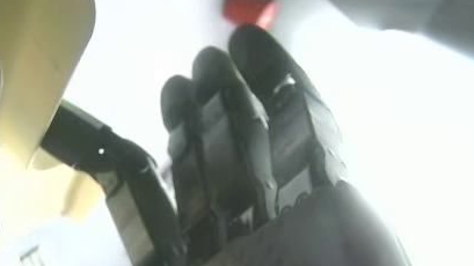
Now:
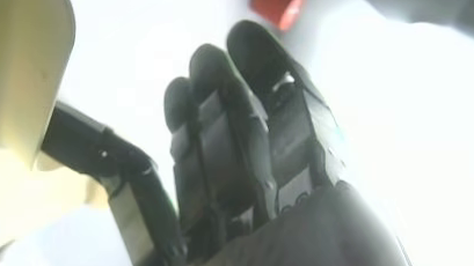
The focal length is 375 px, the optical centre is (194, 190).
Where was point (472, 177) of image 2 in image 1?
[445, 180]
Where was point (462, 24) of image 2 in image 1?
[432, 31]
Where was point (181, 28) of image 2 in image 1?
[154, 38]
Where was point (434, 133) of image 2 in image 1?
[407, 138]
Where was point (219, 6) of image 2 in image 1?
[192, 15]
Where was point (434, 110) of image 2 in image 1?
[406, 115]
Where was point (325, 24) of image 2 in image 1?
[298, 33]
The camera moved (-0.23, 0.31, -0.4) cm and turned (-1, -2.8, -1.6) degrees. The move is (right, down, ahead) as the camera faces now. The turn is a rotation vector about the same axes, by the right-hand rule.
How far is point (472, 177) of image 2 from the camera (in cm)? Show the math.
In image 1: (445, 180)
Lens distortion: small
Without the rotation = (445, 180) rotated by (1, 2.8, 1.6) degrees = (473, 181)
Parallax in y = 181 - 177 = 4 px, too small to triangulate
Estimated depth ≈ 32.5 cm
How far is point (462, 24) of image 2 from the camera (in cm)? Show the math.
In image 1: (432, 31)
Lens distortion: small
Without the rotation = (432, 31) rotated by (1, 2.8, 1.6) degrees = (465, 25)
Parallax in x = 465 - 462 = 3 px, too small to triangulate
Estimated depth ≈ 26.4 cm
